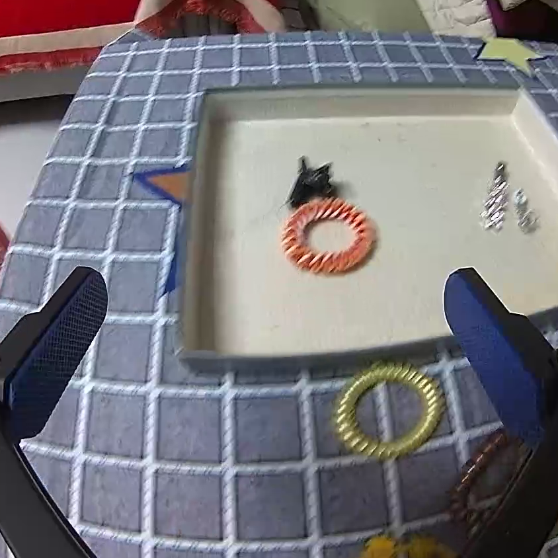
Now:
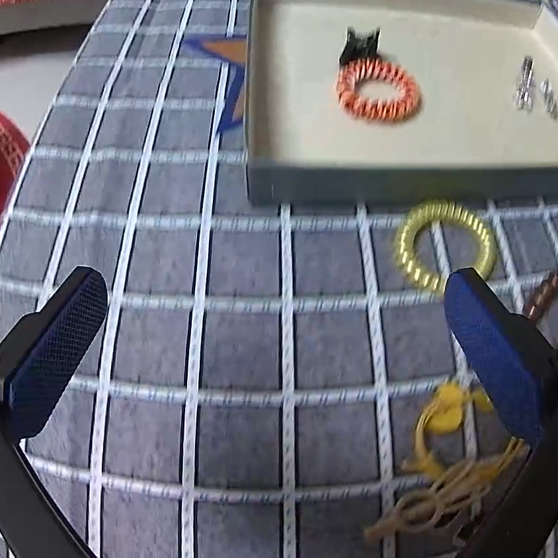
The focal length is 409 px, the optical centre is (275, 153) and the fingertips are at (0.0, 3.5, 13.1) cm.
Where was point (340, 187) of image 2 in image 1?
[276, 365]
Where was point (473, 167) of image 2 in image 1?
[419, 340]
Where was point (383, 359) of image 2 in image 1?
[317, 516]
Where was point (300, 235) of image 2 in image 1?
[241, 403]
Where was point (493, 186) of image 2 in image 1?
[446, 341]
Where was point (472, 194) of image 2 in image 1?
[422, 350]
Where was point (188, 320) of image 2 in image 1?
[140, 479]
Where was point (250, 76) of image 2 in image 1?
[193, 233]
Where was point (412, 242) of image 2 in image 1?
[354, 406]
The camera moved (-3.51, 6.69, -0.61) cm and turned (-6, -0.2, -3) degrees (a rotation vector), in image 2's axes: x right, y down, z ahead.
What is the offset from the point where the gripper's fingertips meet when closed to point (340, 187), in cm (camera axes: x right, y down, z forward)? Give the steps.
Match in image 1: (276, 365)
Lens distortion: too large to triangulate
Depth by eye ≈ 19.4 cm
Right of the camera = (x − centre x) × depth ÷ focal length = (340 − 275) × 19.4 ÷ 409 = 3.1 cm
Down from the camera = (y − centre y) × depth ÷ focal length = (187 − 153) × 19.4 ÷ 409 = 1.6 cm
Offset = (right, down, depth) − fingertips = (3.1, 1.6, 19.4) − (0.0, 3.5, 13.1) = (3.1, -1.9, 6.3) cm
Would closing now pinch that exact spot? no
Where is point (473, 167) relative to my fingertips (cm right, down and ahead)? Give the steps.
Match in image 1: (419, 340)
Lens distortion: too large to triangulate
Depth by eye ≈ 18.5 cm
Right of the camera ≈ 9.7 cm
Down from the camera ≈ 0.7 cm
Offset = (right, down, depth) − fingertips = (9.7, 0.7, 18.5) − (0.0, 3.5, 13.1) = (9.7, -2.8, 5.4) cm
Would closing now pinch that exact spot? no
